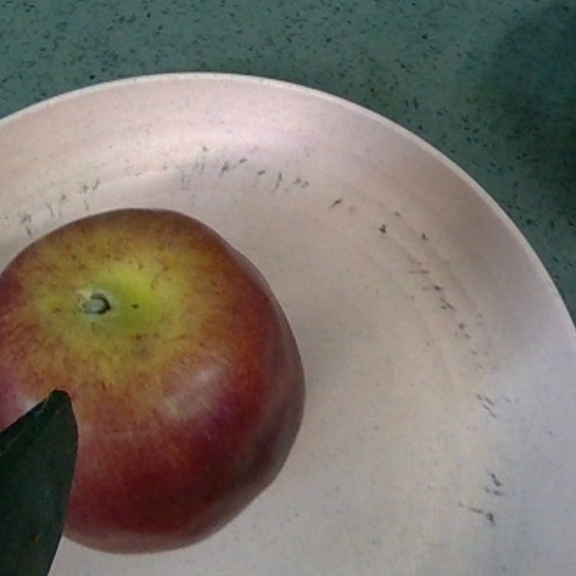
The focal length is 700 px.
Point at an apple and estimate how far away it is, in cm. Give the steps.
Pixel: (132, 309)
Endpoints: (35, 242), (244, 505)
Span in pixels = sqrt((244 - 35)^2 + (505 - 242)^2) = 336 px
True span: about 7.4 cm
Depth = focal length * true span / span in pixels = 700 * 7.4 / 336 = 15.4 cm
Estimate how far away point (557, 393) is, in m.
0.19
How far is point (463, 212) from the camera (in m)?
0.21
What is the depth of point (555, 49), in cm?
27.8
